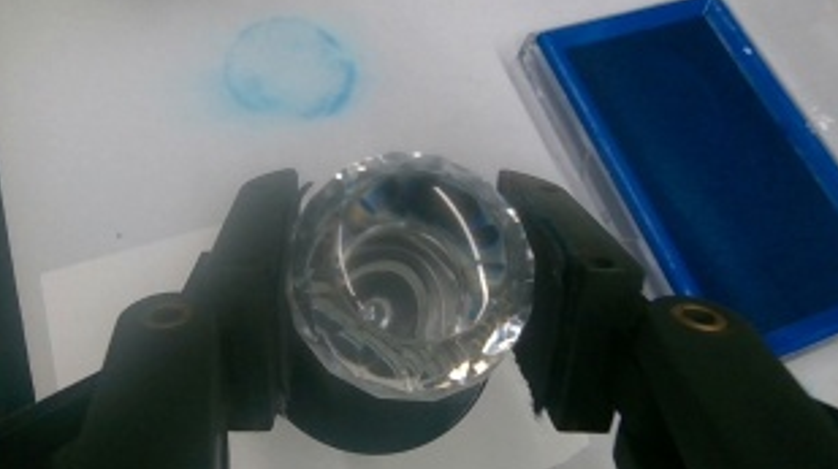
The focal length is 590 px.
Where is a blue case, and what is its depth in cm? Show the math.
Pixel: (766, 237)
Edge pixels: (608, 21), (834, 336)
Size in the image = sqrt((834 - 608)^2 + (336 - 21)^2) = 388 px
Physical size ≈ 13.1 cm
Distance = focal length * physical size / size in the image = 590 * 13.1 / 388 = 19.9 cm
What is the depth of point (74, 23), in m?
0.22
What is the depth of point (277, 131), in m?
0.21
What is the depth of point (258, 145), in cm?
20.9
